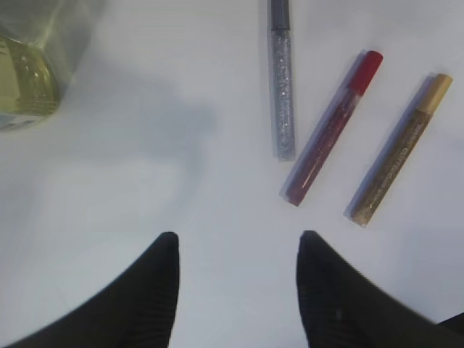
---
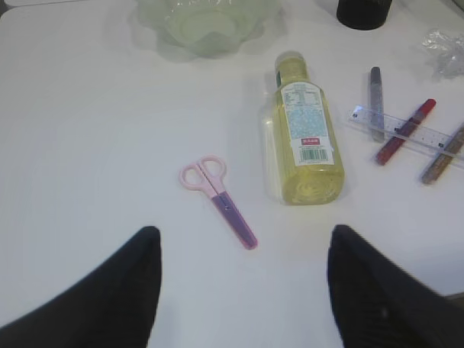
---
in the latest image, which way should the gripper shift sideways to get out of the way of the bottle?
Left.
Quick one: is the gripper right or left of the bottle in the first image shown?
Right.
